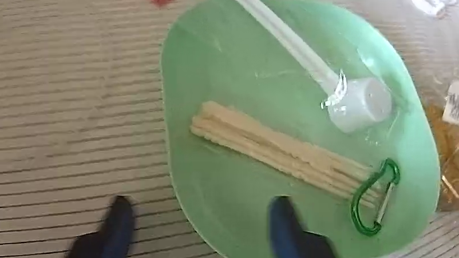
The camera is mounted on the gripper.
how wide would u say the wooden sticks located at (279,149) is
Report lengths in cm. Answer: ~1.6 centimetres
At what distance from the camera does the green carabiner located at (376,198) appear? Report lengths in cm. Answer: ~14.9 centimetres
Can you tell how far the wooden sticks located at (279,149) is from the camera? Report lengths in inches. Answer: ~5.9 inches
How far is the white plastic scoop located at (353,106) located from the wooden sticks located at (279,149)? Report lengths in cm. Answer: ~4.2 centimetres
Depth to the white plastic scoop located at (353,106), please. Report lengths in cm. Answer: ~15.3 centimetres
